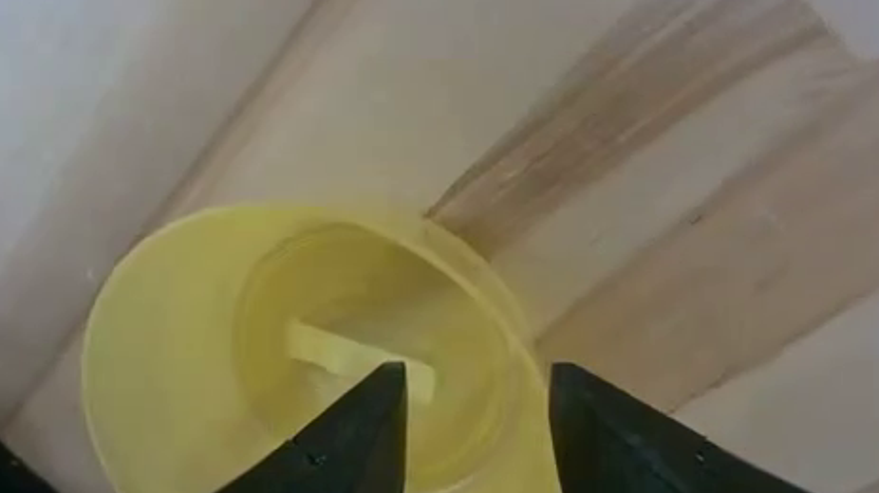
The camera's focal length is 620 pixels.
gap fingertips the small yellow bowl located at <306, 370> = 0.09 metres
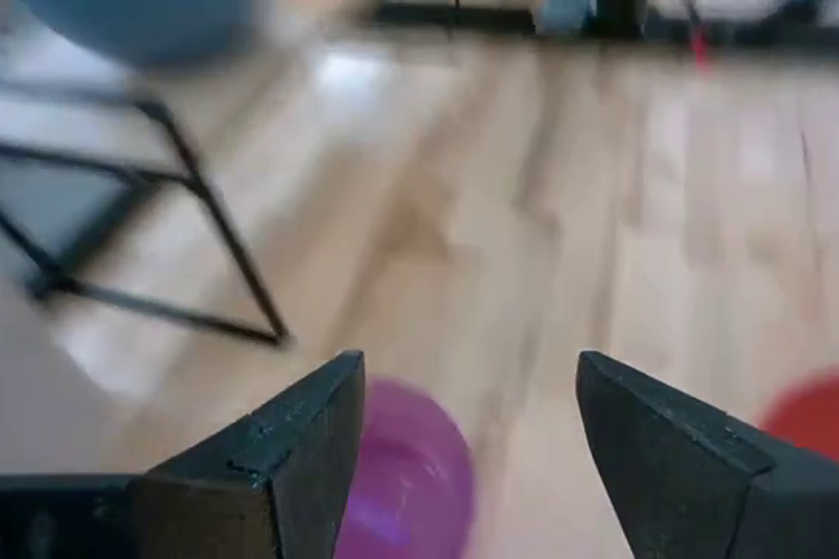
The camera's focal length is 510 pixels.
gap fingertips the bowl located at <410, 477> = 0.19 metres
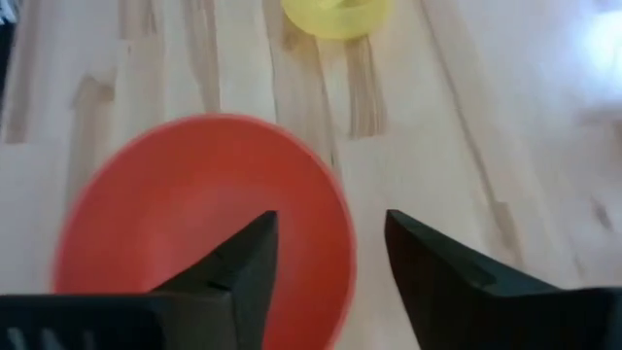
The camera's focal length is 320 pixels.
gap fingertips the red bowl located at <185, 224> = 0.14 metres
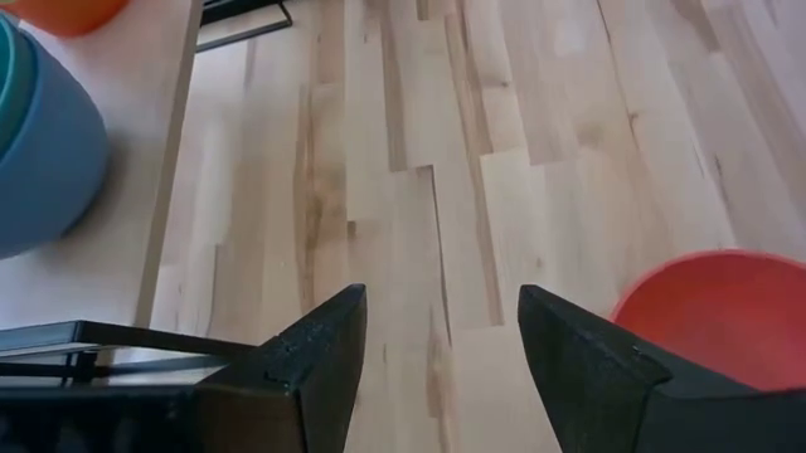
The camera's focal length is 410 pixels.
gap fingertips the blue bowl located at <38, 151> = 0.25 metres
